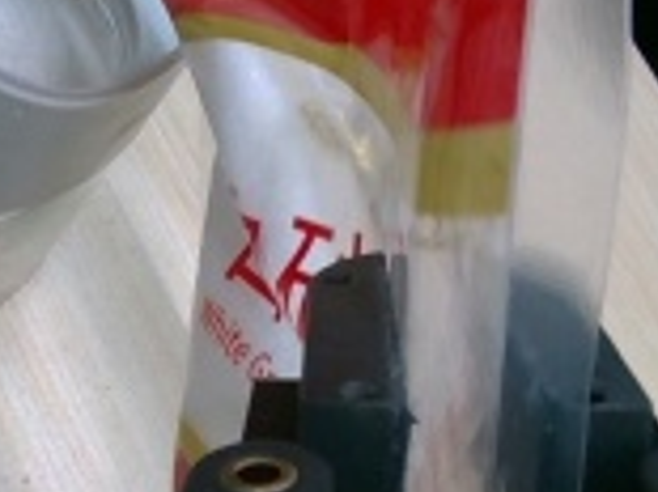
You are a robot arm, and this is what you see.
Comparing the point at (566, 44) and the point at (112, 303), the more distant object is the point at (112, 303).
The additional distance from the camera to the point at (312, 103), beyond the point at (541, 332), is 0.06 metres.
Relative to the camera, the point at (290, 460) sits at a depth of 0.07 metres.
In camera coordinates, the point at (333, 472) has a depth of 0.08 metres.
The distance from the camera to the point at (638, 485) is 0.07 metres.
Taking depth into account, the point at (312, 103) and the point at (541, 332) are 0.07 metres apart.
